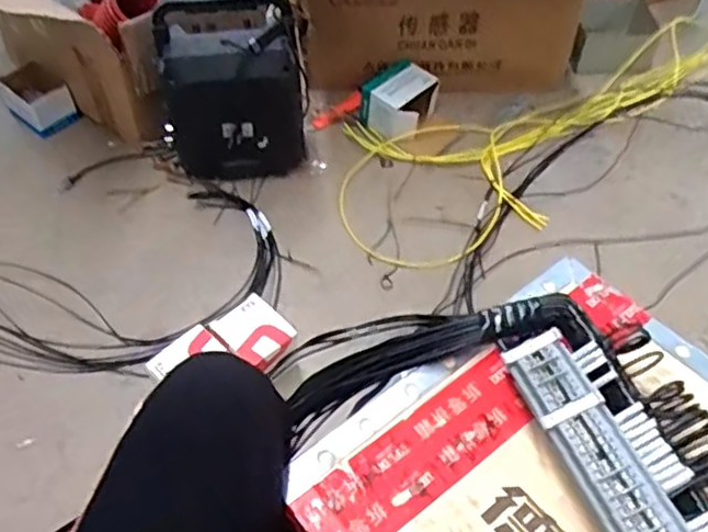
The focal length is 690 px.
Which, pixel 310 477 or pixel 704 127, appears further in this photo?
pixel 704 127

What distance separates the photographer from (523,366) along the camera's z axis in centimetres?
51.4

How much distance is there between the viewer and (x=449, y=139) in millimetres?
1349

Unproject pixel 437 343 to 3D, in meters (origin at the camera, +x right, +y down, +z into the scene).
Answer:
(0.066, 0.062, 0.557)

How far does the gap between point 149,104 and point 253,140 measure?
213 millimetres

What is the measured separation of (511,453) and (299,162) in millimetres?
866

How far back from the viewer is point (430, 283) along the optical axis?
113.2 cm

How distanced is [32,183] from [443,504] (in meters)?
1.064

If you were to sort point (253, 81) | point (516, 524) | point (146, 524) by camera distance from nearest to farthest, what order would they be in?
point (146, 524), point (516, 524), point (253, 81)

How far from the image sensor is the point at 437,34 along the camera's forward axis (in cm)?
135.4

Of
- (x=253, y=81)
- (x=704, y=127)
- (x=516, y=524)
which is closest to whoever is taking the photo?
(x=516, y=524)

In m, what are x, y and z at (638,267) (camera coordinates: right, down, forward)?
(0.468, 0.001, 1.174)

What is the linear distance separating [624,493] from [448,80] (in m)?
1.116

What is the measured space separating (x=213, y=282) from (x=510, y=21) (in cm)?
77.2

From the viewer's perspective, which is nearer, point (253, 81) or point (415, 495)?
point (415, 495)

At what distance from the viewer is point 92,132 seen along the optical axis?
1.296m

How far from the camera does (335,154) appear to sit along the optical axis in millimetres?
1323

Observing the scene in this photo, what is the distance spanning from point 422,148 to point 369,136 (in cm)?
10.4

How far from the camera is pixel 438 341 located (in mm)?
558

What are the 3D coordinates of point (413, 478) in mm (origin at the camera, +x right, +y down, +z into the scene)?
(42, 152, 502)

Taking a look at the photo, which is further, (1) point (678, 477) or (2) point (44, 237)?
(2) point (44, 237)

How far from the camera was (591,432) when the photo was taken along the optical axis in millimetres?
477

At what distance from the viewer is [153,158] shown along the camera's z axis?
4.192 ft
